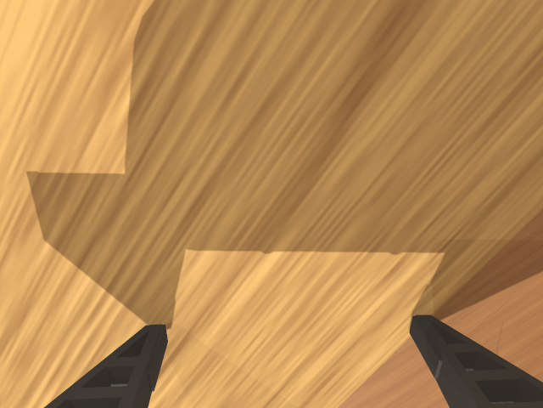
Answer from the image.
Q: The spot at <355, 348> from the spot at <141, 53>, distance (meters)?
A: Around 0.100 m
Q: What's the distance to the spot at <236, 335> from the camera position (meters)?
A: Around 0.105 m
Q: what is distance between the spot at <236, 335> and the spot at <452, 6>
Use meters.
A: Around 0.100 m
